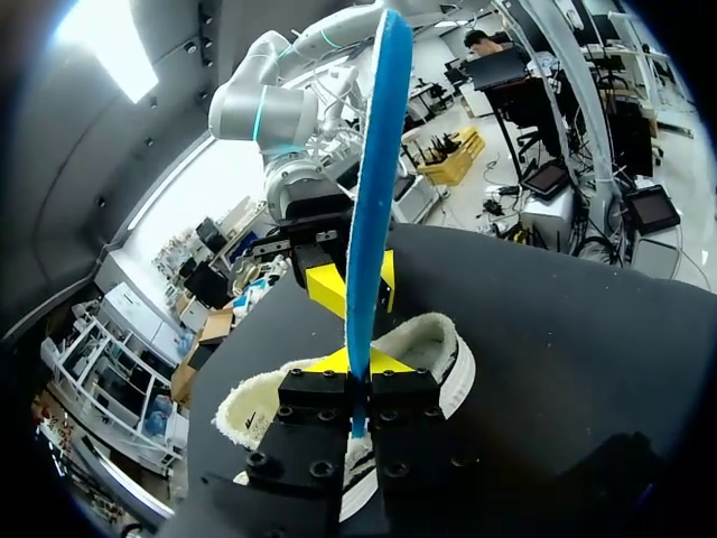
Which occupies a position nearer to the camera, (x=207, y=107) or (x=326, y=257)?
(x=326, y=257)

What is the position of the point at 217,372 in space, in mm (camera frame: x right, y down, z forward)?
(-347, 267, 454)

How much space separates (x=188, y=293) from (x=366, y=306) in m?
4.308

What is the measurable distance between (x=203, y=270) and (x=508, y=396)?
3.606 metres

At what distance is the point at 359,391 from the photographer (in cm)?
9.2

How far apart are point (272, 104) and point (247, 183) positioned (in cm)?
446.6

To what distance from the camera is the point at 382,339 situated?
191 mm

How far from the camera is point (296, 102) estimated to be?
275 mm

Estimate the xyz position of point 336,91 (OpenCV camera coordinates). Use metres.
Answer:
(-0.139, -0.986, 1.099)

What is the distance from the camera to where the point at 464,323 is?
20.8 centimetres

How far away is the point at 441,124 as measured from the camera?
3.933 meters

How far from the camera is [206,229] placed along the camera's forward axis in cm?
364.7

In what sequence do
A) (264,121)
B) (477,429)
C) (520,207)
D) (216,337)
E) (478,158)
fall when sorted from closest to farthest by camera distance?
1. (477,429)
2. (264,121)
3. (216,337)
4. (520,207)
5. (478,158)

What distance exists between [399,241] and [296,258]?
0.227m

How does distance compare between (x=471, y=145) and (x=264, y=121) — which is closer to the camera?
(x=264, y=121)

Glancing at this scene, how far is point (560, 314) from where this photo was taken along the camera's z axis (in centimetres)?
14.5

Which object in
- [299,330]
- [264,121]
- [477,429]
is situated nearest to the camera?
[477,429]

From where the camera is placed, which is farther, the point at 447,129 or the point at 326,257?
the point at 447,129

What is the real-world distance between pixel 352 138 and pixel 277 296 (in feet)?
5.482

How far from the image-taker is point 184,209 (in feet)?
11.406

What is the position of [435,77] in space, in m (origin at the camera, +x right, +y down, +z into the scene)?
(1.926, -4.790, 4.526)

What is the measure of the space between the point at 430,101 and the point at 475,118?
2464 mm

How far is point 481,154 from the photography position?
2.133m
